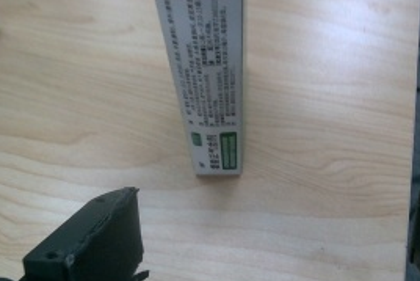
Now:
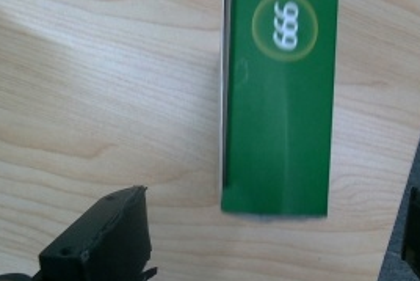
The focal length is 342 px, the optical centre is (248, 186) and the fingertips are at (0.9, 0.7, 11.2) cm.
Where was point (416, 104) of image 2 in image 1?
[401, 98]
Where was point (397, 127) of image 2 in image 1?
[387, 117]
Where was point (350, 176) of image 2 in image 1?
[344, 160]
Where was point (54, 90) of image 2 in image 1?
[49, 92]
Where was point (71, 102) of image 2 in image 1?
[61, 100]
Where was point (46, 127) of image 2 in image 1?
[33, 119]
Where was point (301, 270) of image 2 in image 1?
[301, 263]
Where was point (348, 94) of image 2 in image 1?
[329, 91]
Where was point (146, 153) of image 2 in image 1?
[126, 139]
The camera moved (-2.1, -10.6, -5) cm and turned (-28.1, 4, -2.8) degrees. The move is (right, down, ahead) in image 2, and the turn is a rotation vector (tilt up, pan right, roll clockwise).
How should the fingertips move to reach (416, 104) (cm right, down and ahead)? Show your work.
Same point in image 1: (401, 98)
Lens distortion: small
Without the rotation = (401, 98) rotated by (28.1, -4, 2.8) degrees = (423, -109)
Disparity in y = -109 - 104 = -213 px
Pixels from centre = -109 - 186 = -295 px
Depth = (focal length · move down - pixels from centre · move ahead) / disparity = (342 · (-10.6) - (-295) · (-5)) / (-213) = (-3625.2 - 1475) / (-213) = -5100.2 / (-213) = 23.9 cm
Right of the camera = (x - centre x) · depth / focal length = (416 - 248) · 23.9 / 342 = 11.7 cm
Down from the camera = (y - centre y) · depth / focal length = (104 - 186) · 23.9 / 342 = -5.7 cm
Offset = (right, down, depth) - fingertips = (11.7, -5.7, 23.9) - (0.9, 0.7, 11.2) = (10.8, -6.4, 12.7) cm
Between the fingers? no
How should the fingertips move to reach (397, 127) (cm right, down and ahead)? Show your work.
Same point in image 1: (387, 117)
Lens distortion: small
Without the rotation = (387, 117) rotated by (28.1, -4, 2.8) degrees = (400, -81)
Disparity in y = -81 - 127 = -208 px
Pixels from centre = -81 - 186 = -267 px
Depth = (focal length · move down - pixels from centre · move ahead) / disparity = (342 · (-10.6) - (-267) · (-5)) / (-208) = (-3625.2 - 1335) / (-208) = -4960.2 / (-208) = 23.8 cm
Right of the camera = (x - centre x) · depth / focal length = (397 - 248) · 23.8 / 342 = 10.4 cm
Down from the camera = (y - centre y) · depth / focal length = (127 - 186) · 23.8 / 342 = -4.1 cm
Offset = (right, down, depth) - fingertips = (10.4, -4.1, 23.8) - (0.9, 0.7, 11.2) = (9.5, -4.8, 12.6) cm
Between the fingers? no
